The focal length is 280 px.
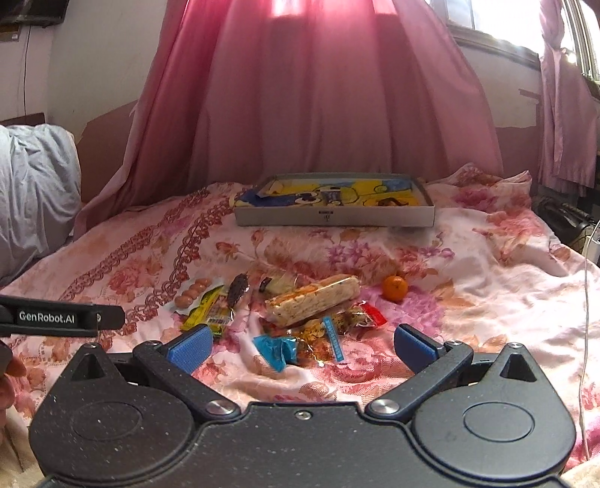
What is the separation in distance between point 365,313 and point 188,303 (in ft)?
0.78

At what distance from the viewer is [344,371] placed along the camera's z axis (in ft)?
0.85

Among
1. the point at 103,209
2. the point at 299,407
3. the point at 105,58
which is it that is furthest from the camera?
the point at 105,58

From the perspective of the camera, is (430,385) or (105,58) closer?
(430,385)

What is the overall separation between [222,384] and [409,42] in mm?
752

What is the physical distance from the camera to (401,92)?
2.159 feet

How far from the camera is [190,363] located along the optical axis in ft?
0.33

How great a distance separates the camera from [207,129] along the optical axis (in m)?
0.69

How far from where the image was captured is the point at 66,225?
532 millimetres

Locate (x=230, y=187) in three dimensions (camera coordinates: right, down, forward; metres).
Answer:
(-0.187, -0.181, 0.681)

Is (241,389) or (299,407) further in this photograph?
(241,389)

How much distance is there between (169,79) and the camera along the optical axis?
556mm

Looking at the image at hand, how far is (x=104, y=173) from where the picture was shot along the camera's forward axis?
948 mm

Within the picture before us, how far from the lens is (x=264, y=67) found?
674 millimetres

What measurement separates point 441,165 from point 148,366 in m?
0.78

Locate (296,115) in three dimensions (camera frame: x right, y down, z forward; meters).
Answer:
(-0.021, -0.417, 0.742)

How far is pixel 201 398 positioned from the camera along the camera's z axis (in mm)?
59

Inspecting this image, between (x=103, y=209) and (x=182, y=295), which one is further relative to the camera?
(x=103, y=209)

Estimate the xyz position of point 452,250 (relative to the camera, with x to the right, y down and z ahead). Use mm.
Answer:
(235, -13, 400)

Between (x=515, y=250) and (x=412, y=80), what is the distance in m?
0.56

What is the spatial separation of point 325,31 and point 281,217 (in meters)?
0.56

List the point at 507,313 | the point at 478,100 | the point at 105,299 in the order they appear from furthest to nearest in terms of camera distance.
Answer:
the point at 478,100, the point at 105,299, the point at 507,313

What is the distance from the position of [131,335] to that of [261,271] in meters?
0.22
